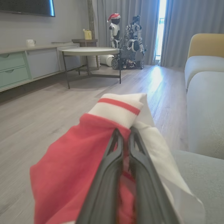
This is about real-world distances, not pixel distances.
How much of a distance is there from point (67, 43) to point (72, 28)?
2.270ft

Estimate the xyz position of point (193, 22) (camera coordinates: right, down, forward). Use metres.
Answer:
(1.633, -1.812, 2.947)

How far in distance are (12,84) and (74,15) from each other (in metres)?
1.959

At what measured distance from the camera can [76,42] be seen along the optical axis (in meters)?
2.681

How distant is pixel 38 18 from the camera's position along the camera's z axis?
7.397 ft

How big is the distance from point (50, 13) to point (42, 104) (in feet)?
5.153

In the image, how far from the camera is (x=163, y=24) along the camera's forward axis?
126.92 inches

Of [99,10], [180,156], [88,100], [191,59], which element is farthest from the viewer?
[99,10]

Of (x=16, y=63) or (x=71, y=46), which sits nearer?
(x=16, y=63)

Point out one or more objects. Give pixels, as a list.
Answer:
- garment (72, 168)

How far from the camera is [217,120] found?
56.1 centimetres

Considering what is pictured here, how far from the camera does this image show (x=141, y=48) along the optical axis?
3.123 metres

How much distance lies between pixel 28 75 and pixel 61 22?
4.368ft

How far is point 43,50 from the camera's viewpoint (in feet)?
6.600

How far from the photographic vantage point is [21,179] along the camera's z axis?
784 millimetres

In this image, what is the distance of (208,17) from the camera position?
281.8 centimetres

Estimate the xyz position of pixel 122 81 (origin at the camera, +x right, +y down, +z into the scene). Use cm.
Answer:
(16.7, -45.3, 231.4)

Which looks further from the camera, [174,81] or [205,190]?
[174,81]
